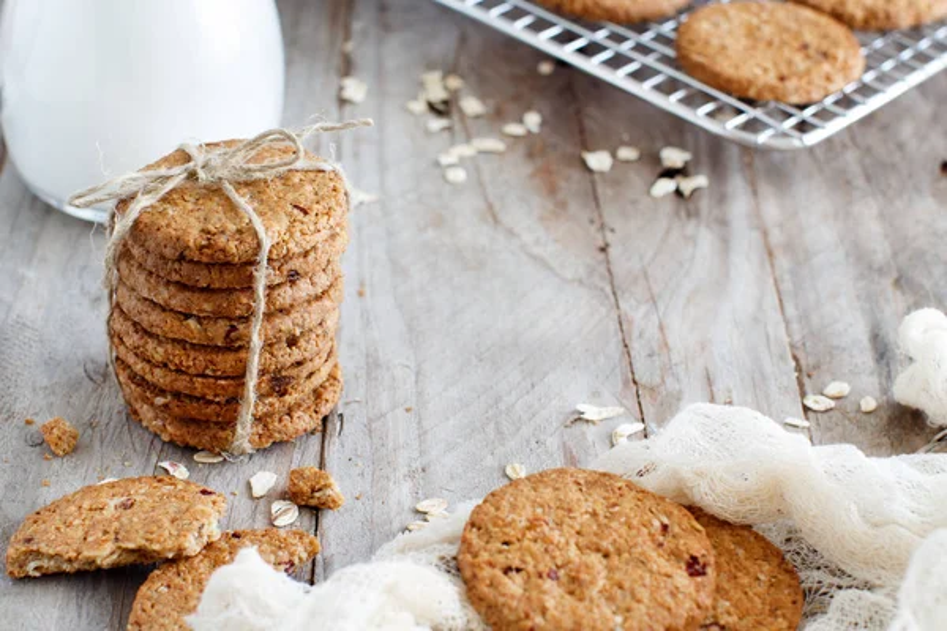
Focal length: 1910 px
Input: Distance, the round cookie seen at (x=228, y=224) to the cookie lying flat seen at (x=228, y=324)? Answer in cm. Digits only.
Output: 3.1
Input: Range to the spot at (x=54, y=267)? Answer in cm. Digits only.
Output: 67.1
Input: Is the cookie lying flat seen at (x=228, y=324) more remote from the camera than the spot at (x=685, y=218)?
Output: no
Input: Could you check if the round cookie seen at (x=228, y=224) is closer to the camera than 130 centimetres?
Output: yes
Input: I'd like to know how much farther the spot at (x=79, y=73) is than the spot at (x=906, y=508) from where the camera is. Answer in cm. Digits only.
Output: 8.7
